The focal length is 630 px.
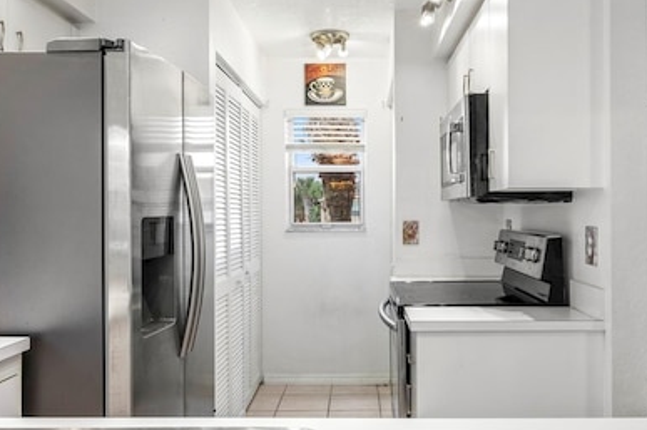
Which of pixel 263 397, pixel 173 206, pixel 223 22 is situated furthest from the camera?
pixel 263 397

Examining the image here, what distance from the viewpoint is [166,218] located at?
2284 mm

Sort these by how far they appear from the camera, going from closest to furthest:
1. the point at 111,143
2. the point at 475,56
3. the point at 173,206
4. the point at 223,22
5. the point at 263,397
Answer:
the point at 111,143
the point at 173,206
the point at 475,56
the point at 223,22
the point at 263,397

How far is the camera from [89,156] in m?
1.98

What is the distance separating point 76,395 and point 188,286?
21.9 inches

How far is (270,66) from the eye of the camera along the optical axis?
16.6ft

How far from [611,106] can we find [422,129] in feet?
6.06

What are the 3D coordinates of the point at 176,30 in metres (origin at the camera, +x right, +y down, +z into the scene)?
(-0.73, -0.92, 3.20)

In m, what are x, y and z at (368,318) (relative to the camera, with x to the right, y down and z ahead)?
(0.36, 0.82, 4.97)

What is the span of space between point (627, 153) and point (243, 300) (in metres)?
2.79

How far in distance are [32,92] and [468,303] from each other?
1764mm

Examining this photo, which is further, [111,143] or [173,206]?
[173,206]

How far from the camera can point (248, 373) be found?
4.40m

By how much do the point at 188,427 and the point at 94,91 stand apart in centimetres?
129

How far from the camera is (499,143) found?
2.32 m

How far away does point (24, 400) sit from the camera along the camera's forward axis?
1998 millimetres

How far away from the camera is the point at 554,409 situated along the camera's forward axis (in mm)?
2169

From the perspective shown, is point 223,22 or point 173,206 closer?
point 173,206

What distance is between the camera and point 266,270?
504 cm

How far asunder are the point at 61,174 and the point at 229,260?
1.91 meters

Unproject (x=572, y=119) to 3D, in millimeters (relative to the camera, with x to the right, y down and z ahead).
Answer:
(875, -334, 2157)

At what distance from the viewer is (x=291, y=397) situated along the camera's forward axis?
4638mm

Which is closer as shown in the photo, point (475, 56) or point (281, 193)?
point (475, 56)
